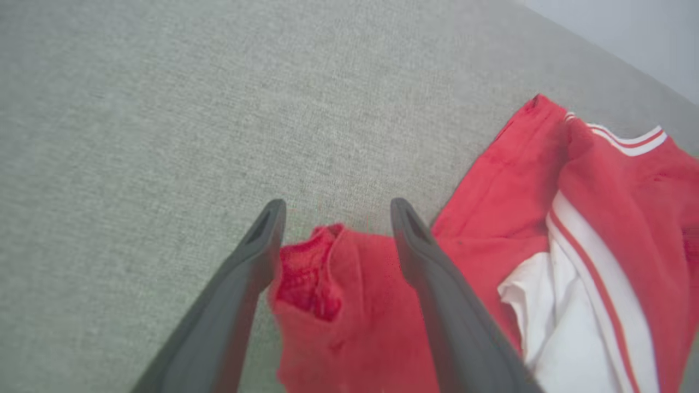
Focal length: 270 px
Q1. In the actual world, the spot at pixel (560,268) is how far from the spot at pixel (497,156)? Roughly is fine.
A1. 77 millimetres

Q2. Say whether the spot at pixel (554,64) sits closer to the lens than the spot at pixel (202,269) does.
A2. No

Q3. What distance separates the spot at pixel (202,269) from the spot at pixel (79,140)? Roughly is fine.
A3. 93 millimetres

